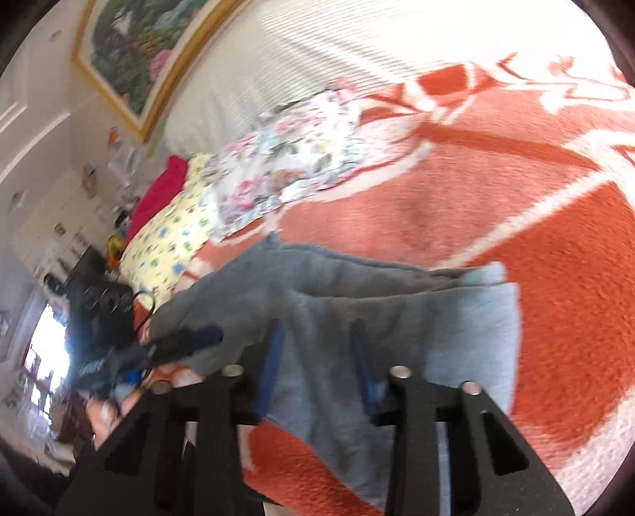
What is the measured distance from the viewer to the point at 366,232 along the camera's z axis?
30.6 cm

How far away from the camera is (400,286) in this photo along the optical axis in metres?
0.19

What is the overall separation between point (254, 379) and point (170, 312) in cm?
47.3

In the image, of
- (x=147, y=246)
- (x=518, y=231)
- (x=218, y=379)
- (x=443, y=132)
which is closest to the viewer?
(x=218, y=379)

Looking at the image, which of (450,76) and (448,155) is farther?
(450,76)

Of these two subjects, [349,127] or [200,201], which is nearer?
[349,127]

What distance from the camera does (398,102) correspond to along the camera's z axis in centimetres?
42.6

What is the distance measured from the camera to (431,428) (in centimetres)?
4.7

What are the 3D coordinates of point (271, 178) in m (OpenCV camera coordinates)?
(-0.095, -0.177, 0.495)

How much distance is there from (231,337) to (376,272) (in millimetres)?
206

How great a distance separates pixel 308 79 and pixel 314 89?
0.03 m

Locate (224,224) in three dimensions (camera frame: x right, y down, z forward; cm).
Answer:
(-24.8, -9.8, 62.5)

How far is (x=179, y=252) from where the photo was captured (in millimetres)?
588

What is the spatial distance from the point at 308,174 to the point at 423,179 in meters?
0.24

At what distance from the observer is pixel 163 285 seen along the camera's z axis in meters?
0.57

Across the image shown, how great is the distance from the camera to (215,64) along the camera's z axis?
1.508 feet

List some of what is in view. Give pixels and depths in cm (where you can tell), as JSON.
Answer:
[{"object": "yellow patterned pillow", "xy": [171, 238], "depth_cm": 58.8}, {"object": "pants", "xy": [397, 318]}, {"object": "red cloth", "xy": [159, 195], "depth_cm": 75.5}, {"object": "floral pillow", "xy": [298, 151], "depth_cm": 45.0}]

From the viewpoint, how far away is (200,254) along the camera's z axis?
24.25 inches
